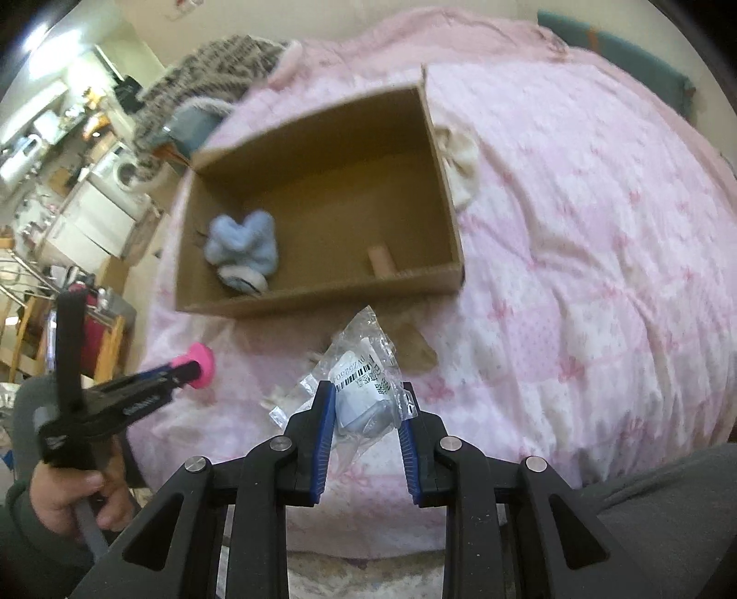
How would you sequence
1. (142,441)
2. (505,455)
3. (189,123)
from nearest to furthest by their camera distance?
1. (505,455)
2. (142,441)
3. (189,123)

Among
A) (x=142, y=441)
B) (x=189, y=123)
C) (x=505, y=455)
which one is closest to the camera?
(x=505, y=455)

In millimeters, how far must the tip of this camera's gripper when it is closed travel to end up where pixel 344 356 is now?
23

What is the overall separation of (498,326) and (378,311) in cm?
11.6

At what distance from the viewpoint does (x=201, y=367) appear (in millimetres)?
247

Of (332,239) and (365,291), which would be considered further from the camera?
(332,239)

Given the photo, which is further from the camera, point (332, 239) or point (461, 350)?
point (332, 239)

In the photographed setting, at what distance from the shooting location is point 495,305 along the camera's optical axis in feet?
0.775

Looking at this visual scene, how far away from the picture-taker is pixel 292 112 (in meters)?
0.572

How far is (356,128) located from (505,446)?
0.325 m

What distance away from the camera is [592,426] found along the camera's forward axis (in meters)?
0.159

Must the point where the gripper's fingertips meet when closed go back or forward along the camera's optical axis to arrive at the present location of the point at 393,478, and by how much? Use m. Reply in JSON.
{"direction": "forward", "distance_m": 0.061}

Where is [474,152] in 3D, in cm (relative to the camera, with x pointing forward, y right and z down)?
(30.8, 14.3, -22.1)

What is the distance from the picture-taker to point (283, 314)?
1.034 ft

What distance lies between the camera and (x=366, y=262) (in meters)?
0.298

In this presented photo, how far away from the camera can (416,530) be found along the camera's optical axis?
0.593ft

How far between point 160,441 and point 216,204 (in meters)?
0.327

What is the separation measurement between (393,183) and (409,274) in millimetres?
171

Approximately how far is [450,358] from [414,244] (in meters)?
0.125

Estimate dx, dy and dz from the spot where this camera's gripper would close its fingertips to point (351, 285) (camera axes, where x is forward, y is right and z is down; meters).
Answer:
(0.068, -0.011, -0.060)

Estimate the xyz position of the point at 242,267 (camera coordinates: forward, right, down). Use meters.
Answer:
(0.310, -0.147, -0.061)

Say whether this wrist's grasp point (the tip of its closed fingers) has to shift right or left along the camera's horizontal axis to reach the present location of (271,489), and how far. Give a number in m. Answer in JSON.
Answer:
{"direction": "left", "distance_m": 0.025}

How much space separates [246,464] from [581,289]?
0.288 meters

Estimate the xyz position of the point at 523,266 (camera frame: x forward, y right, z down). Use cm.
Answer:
(26.6, 16.9, -5.7)

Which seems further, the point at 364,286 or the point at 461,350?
the point at 461,350

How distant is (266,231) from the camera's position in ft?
0.993

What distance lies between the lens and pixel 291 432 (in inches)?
3.44
